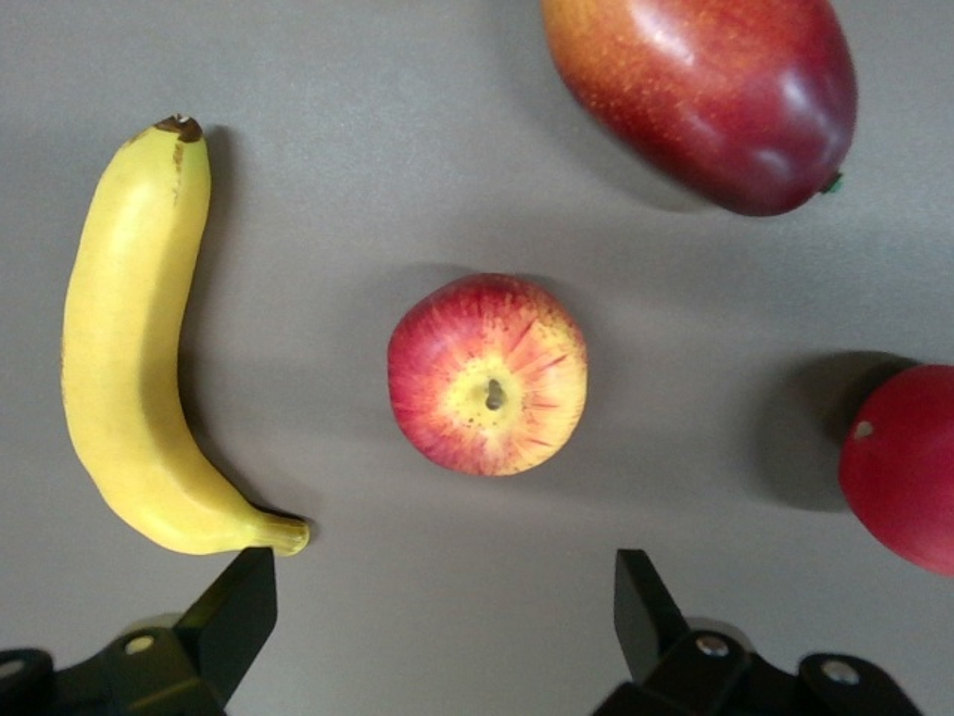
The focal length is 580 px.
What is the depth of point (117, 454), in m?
0.236
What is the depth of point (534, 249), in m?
0.239
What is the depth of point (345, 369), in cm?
25.8
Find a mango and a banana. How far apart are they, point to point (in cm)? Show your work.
Mango: pixel (701, 90), depth ≈ 16.8 cm
Banana: pixel (127, 343), depth ≈ 22.4 cm
Difference in the image plane ≈ 21.5 cm
Depth difference = 22.4 − 16.8 = 5.6 cm
Straight-line distance = √(difference in the image plane² + depth difference²) = √(21.5² + 5.6²) = 22.2 cm
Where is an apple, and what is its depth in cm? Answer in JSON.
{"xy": [488, 375], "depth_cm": 19.1}
